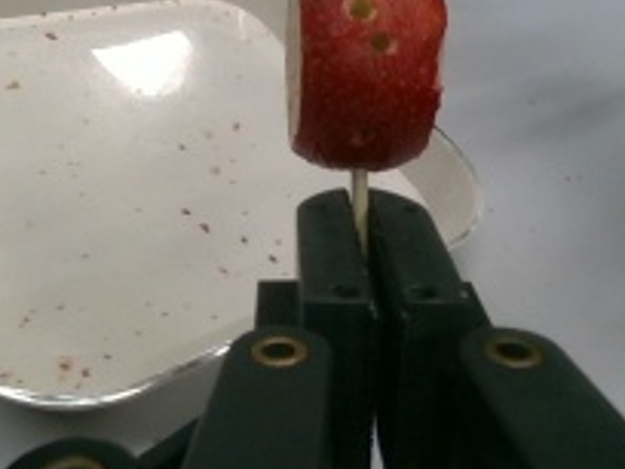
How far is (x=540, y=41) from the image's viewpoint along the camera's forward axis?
31.7cm

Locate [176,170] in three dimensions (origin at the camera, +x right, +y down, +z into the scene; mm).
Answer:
(-39, -18, 187)

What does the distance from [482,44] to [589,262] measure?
4.80 inches

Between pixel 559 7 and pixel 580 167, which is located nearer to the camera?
pixel 580 167

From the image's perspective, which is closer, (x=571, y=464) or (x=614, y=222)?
(x=571, y=464)

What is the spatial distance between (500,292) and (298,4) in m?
0.14

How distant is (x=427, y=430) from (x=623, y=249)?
178 mm

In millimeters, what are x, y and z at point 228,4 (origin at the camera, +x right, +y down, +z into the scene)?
(-32, -88, 251)

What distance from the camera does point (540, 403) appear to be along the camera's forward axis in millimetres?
63

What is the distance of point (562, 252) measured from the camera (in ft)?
0.72

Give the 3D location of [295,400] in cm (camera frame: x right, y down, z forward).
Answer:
(-0.2, 1.6, 6.4)

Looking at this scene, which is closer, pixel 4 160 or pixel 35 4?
pixel 4 160

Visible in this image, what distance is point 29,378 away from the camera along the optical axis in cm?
13.8

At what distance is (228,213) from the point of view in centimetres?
18.3

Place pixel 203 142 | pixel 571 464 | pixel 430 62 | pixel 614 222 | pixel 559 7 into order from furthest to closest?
1. pixel 559 7
2. pixel 614 222
3. pixel 203 142
4. pixel 430 62
5. pixel 571 464

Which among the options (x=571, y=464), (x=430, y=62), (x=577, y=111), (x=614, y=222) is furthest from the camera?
(x=577, y=111)

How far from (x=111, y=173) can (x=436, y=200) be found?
9.7cm

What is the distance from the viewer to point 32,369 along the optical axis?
0.456 feet

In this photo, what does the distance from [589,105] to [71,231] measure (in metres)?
0.23

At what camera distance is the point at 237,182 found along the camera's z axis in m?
0.19

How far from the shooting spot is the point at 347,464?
8.0 centimetres

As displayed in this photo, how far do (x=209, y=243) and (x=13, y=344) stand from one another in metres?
0.05

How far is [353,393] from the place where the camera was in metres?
0.08
